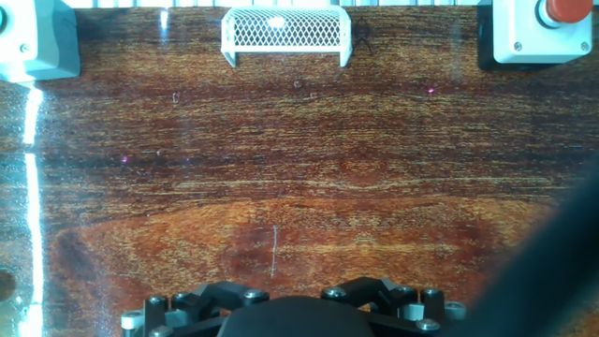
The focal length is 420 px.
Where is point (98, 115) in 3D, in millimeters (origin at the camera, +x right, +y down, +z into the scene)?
(-202, -49, 422)

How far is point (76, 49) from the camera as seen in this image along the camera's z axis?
1.367 feet

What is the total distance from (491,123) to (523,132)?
3.4 cm

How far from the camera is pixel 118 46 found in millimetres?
423

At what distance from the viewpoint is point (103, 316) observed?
42.2 centimetres

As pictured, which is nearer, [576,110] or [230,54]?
[230,54]

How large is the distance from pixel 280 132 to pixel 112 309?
0.794 ft

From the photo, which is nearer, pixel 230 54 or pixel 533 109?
pixel 230 54

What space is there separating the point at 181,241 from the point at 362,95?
23.5 cm

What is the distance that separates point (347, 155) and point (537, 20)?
0.20 metres

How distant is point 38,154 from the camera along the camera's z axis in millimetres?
421

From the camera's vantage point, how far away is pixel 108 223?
1.383 feet

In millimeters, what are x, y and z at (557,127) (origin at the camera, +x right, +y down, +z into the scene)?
(259, -37, 432)

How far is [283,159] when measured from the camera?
0.43m

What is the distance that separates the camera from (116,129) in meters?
0.42

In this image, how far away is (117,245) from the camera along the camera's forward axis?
1.383 ft

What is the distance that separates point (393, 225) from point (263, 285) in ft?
0.47

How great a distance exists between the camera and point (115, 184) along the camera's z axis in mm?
422

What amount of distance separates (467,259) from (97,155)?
1.261 feet

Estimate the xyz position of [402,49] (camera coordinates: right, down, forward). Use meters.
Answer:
(0.102, -0.117, 0.430)
